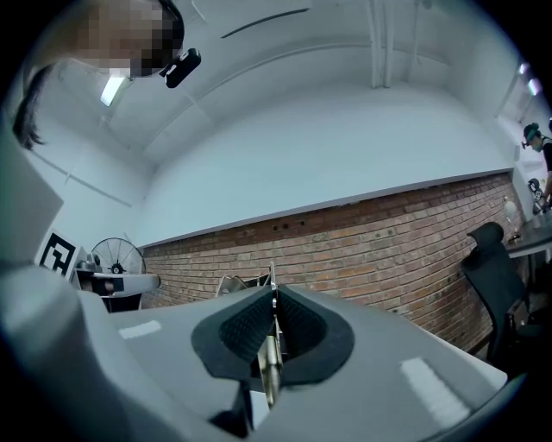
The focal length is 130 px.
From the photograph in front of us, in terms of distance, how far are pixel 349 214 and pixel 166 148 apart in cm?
309.4

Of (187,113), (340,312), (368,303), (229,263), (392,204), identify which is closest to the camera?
(340,312)

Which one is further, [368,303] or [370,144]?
[370,144]

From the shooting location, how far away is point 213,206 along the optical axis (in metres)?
1.040

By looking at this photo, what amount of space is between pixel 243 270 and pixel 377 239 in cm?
92.9

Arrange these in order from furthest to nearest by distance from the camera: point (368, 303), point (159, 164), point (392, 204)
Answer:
point (159, 164)
point (392, 204)
point (368, 303)

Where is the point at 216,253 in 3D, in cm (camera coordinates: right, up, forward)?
(-51.7, -27.4, 105.7)

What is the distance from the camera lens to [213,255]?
1.058 m

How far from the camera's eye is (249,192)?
3.106 ft

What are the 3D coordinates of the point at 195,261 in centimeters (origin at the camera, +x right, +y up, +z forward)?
(-77.6, -38.0, 111.9)

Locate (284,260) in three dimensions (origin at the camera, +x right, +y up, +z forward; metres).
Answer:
(0.054, -0.256, 0.846)

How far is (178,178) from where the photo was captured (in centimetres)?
149.5

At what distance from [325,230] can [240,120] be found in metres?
1.695

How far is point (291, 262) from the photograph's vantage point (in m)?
0.828

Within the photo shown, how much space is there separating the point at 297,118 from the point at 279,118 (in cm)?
21.9

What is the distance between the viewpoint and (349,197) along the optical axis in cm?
70.7

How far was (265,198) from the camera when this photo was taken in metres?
0.883

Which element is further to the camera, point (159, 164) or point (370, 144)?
point (159, 164)

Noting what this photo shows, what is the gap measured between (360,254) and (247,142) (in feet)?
4.419

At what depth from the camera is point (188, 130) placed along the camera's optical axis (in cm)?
169.1

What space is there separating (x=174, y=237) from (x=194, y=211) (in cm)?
37.8

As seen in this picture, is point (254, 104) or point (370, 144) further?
point (254, 104)

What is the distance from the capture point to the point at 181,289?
3.543 feet
